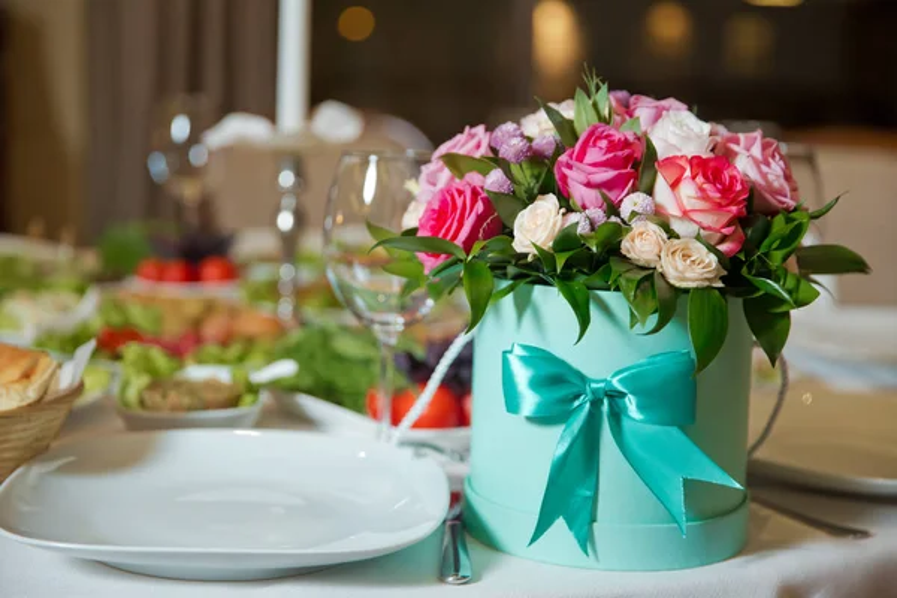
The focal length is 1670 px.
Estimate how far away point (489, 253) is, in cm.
99.1
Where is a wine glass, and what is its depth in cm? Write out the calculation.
Pixel: (361, 265)
Endpoints: (367, 151), (387, 438)
Apparent size = sqrt((387 - 367)**2 + (438 - 151)**2) = 288 px
Real size ~ 19.3 cm
Distance = focal length * real size / apparent size = 1670 * 19.3 / 288 = 111.9 cm
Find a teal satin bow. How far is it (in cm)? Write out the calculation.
Pixel: (628, 419)
Endpoints: (503, 386), (742, 488)
Apparent size = sqrt((742 - 503)**2 + (488 - 386)**2) = 260 px
Real size ~ 15.3 cm
Distance = focal length * real size / apparent size = 1670 * 15.3 / 260 = 98.3 cm
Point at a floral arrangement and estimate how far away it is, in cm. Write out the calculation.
Pixel: (618, 216)
Endpoints: (371, 229), (864, 265)
Apparent size = sqrt((864 - 371)**2 + (265 - 229)**2) = 494 px
Real size ~ 29.1 cm
Distance = focal length * real size / apparent size = 1670 * 29.1 / 494 = 98.4 cm
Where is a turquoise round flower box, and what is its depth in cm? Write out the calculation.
Pixel: (618, 480)
Endpoints: (474, 364), (746, 528)
Apparent size = sqrt((746 - 474)**2 + (528 - 364)**2) = 318 px
Real size ~ 19.0 cm
Distance = focal length * real size / apparent size = 1670 * 19.0 / 318 = 99.8 cm
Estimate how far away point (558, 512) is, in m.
0.980
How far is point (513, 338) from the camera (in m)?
1.006
